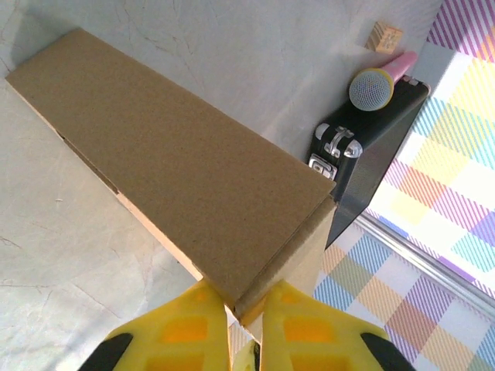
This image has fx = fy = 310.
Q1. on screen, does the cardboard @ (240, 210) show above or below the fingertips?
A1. Above.

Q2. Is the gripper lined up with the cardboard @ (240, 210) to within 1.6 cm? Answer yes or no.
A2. No.

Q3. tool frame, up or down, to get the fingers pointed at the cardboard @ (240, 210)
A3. Up.

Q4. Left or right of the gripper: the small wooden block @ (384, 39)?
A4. Right.

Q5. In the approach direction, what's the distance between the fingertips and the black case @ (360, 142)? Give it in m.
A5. 0.280 m.

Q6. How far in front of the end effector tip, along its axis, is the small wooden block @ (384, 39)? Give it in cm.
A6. 32.3 cm.

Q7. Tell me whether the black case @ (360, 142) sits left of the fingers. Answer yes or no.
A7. No.

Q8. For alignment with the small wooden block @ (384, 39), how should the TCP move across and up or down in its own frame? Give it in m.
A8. Right by 0.165 m; up by 0.073 m.

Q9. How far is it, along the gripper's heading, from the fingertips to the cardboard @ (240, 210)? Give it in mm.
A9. 7 mm.

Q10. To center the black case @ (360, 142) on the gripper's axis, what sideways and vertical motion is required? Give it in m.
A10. Right by 0.140 m; down by 0.039 m.

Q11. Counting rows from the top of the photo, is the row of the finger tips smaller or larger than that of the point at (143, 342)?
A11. Smaller.

